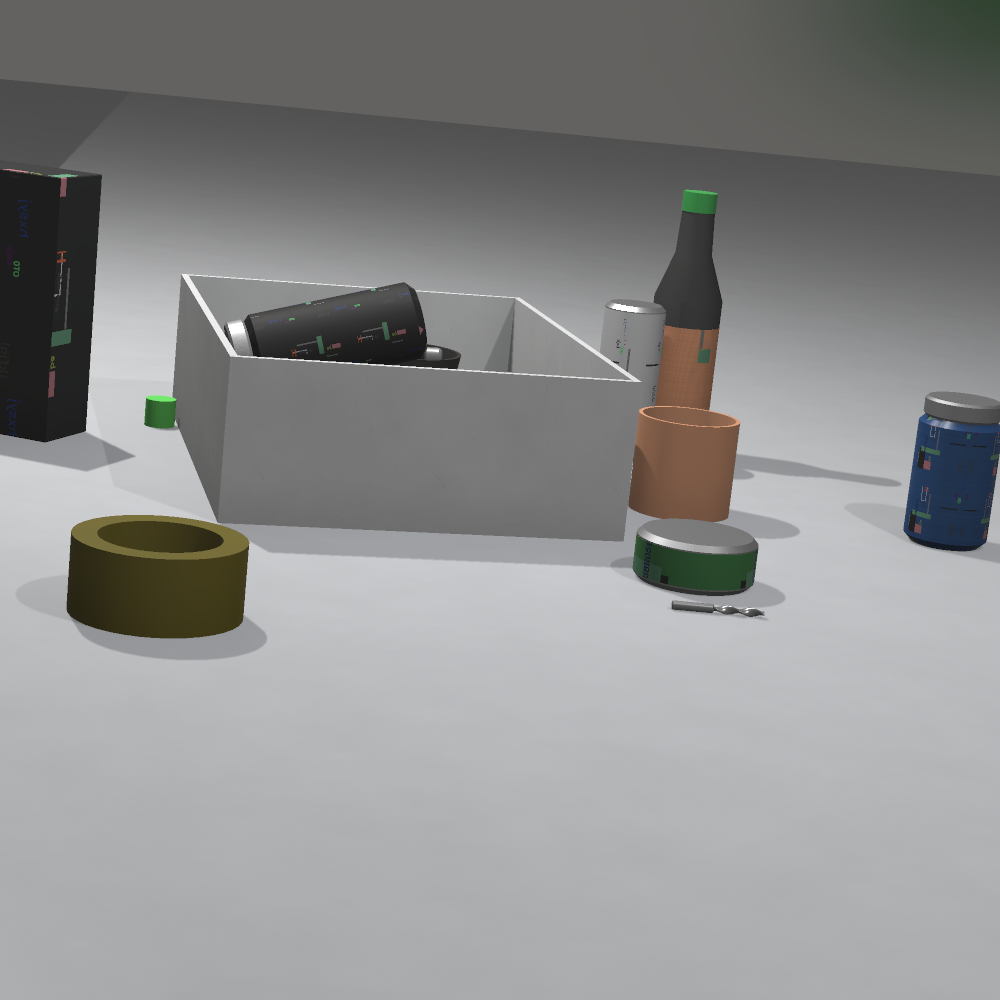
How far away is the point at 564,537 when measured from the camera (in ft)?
5.665

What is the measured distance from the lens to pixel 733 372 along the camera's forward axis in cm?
256.9

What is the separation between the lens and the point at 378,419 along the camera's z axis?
1.675 meters

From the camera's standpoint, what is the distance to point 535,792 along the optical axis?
118.6 cm

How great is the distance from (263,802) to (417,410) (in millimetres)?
589

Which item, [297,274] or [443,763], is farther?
[297,274]

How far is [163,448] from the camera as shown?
189.3cm

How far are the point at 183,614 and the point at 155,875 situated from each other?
0.365 m

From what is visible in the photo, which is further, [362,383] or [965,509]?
[965,509]

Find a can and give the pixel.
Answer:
(695, 557)

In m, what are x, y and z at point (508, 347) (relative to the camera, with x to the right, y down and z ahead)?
(0.008, -0.136, 2.093)

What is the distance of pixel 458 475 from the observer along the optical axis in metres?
1.698

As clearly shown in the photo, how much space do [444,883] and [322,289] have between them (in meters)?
1.059

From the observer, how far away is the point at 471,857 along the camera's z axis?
3.576 ft

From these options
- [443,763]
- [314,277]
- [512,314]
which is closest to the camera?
[443,763]

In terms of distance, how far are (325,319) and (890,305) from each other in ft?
5.364

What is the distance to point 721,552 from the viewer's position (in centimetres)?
159.8

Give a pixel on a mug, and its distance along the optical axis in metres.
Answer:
(683, 463), 1.812 metres

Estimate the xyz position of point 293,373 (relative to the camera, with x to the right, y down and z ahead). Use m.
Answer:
(-0.145, -0.089, 1.654)
